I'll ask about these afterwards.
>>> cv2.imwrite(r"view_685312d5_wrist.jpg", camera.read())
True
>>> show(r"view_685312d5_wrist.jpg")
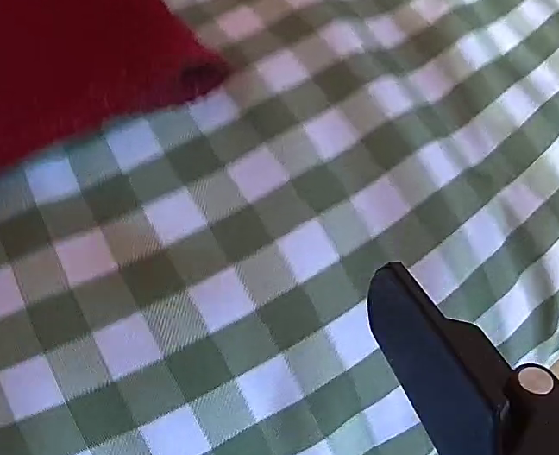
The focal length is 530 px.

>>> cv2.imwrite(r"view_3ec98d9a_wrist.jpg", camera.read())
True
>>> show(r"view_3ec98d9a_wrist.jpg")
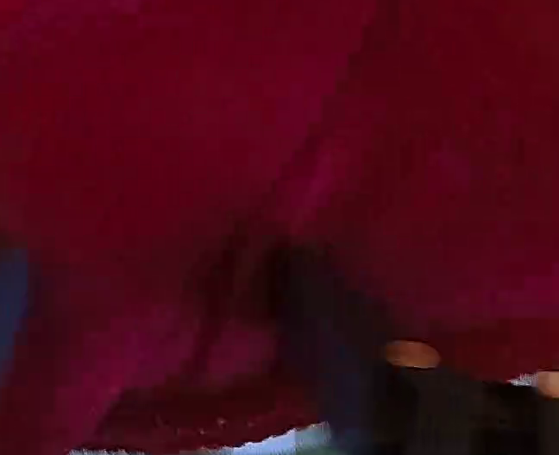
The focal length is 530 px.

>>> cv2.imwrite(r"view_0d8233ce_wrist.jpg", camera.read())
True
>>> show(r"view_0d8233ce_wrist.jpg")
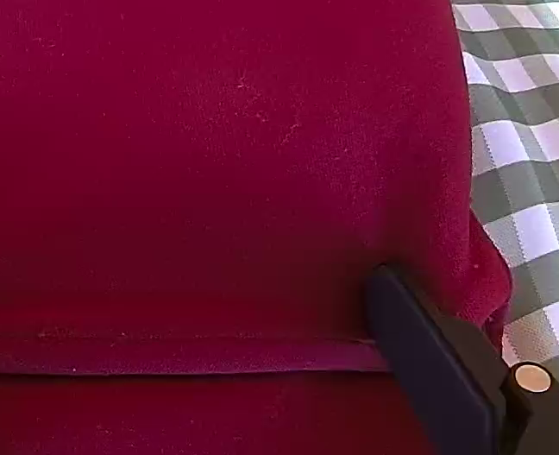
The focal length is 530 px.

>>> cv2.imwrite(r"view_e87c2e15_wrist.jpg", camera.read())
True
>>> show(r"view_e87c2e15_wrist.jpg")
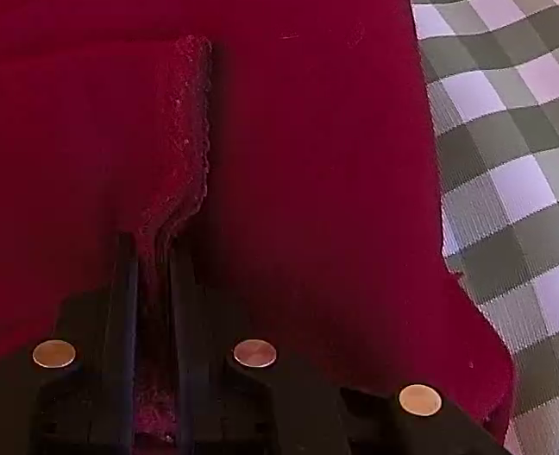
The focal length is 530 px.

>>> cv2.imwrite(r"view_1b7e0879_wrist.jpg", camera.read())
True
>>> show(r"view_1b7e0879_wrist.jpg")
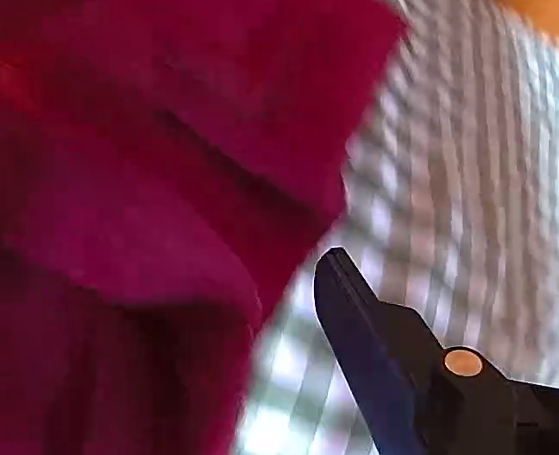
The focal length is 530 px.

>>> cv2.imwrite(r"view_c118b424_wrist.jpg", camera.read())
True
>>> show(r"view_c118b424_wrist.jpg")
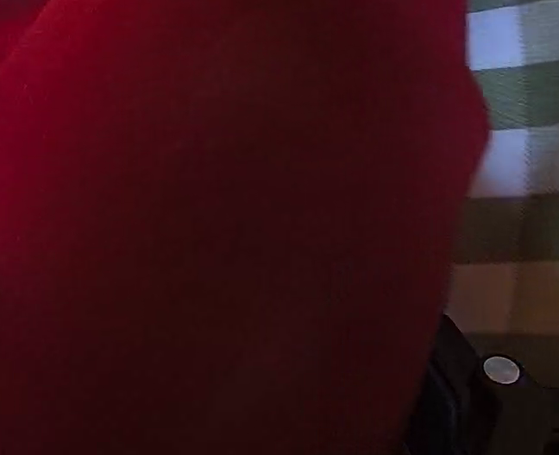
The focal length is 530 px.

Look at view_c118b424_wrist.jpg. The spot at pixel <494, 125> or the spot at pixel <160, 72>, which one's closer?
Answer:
That would be the spot at pixel <160, 72>.
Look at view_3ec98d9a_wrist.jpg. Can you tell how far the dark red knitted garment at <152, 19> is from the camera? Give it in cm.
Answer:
Maybe 14.3 centimetres.
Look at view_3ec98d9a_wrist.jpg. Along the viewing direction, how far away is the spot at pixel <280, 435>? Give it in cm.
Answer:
Depth: 12.3 centimetres.
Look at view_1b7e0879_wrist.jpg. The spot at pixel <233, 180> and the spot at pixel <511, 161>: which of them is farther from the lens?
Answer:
It's the spot at pixel <511, 161>.
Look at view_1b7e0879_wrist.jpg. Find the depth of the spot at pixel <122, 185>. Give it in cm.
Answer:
Around 18.0 centimetres.
